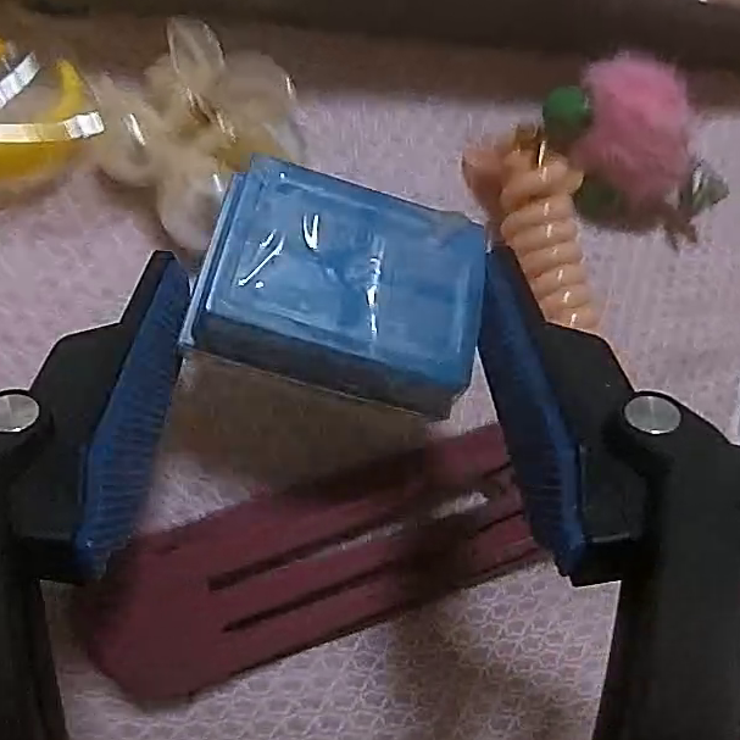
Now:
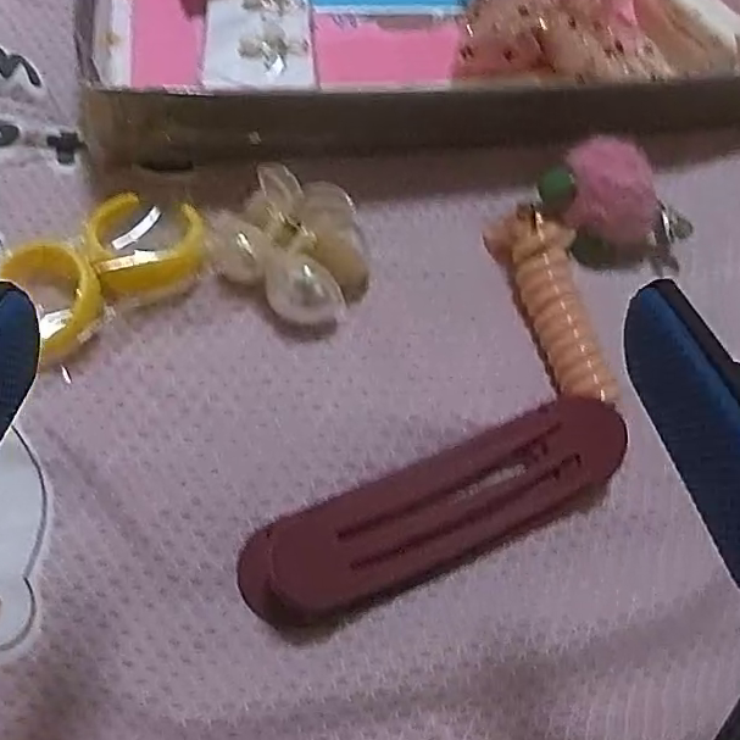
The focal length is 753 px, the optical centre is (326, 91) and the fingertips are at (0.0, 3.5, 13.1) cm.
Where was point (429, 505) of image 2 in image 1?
[341, 544]
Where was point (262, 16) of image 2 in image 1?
out of view
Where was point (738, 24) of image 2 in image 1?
out of view
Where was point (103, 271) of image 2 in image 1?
out of view
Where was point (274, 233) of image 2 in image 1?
[178, 120]
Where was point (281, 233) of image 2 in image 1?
[186, 121]
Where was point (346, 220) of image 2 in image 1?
[282, 112]
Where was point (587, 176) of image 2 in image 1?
[610, 104]
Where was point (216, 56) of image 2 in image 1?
out of view
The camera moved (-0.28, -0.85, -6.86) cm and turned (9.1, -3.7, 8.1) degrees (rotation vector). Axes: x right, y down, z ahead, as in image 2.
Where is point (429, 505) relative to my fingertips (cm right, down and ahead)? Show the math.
In image 1: (341, 544)
Lens distortion: large, but it has little effect on this depth
Without the rotation = (341, 544) rotated by (-9.1, 3.7, -8.1) degrees = (476, 718)
Disparity in y = 718 - 505 = 213 px
Pixels from centre = 718 - 91 = 627 px
Depth = (focal length · move down - pixels from centre · move ahead) / disparity = (753 · (-0.85) - 627 · (-6.86)) / 213 = (-640.05 - (-4301.22)) / 213 = 3661.17 / 213 = 17.2 cm
Right of the camera ≈ 2.7 cm
Down from the camera ≈ 10.7 cm
Offset = (right, down, depth) - fingertips = (2.7, 10.7, 17.2) - (0.0, 3.5, 13.1) = (2.7, 7.2, 4.1) cm
Between the fingers? no
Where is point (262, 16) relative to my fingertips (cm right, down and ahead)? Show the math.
In image 1: out of view, so can't triangulate
Depth by eye ≈ 29.2 cm
Right of the camera = (x - centre x) · depth / focal length = (262 - 326) · 29.2 / 753 = -2.5 cm
Down from the camera = (y - centre y) · depth / focal length = (16 - 91) · 29.2 / 753 = -2.9 cm
Offset = (right, down, depth) - fingertips = (-2.5, -2.9, 29.2) - (0.0, 3.5, 13.1) = (-2.5, -6.4, 16.1) cm
Between the fingers? no
